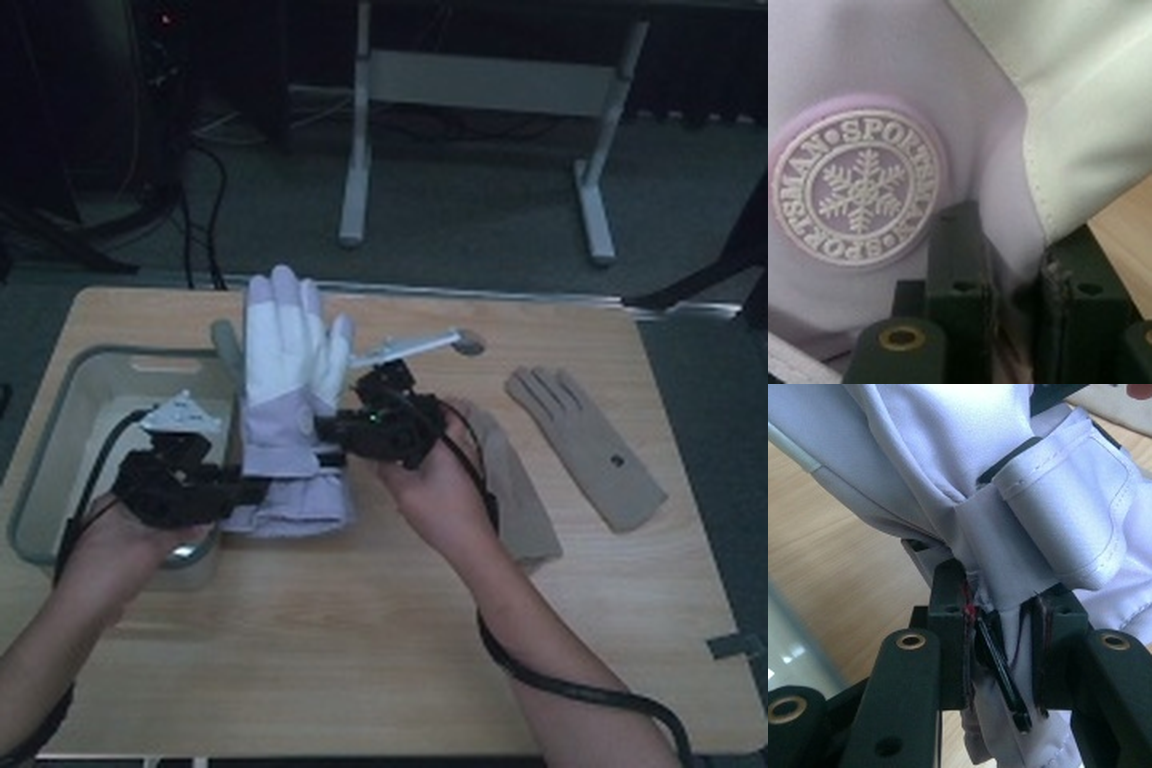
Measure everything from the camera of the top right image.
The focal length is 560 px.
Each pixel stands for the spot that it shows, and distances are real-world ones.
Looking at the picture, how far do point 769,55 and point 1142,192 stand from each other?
0.783 ft

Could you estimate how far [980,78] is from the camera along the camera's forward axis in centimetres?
8.4

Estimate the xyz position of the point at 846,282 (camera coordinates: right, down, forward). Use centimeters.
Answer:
(-1.8, 1.4, 8.6)

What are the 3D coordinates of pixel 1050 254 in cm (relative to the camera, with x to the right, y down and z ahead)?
(1.3, 0.9, 8.4)

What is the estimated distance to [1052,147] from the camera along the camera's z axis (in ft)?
0.272

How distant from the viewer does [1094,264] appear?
8.2 cm

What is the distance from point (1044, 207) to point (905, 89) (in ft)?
0.088

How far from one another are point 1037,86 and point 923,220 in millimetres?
27

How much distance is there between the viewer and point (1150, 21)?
8.0cm

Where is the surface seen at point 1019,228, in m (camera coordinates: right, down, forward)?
(0.009, 0.006, 0.085)

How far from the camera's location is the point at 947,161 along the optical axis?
0.086m

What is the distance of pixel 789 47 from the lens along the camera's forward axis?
7.8 centimetres

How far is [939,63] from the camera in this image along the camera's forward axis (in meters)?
0.082

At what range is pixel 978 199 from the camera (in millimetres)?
89

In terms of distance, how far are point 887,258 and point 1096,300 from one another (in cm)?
3.2

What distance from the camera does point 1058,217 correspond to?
0.084 meters

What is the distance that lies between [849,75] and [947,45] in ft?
0.048
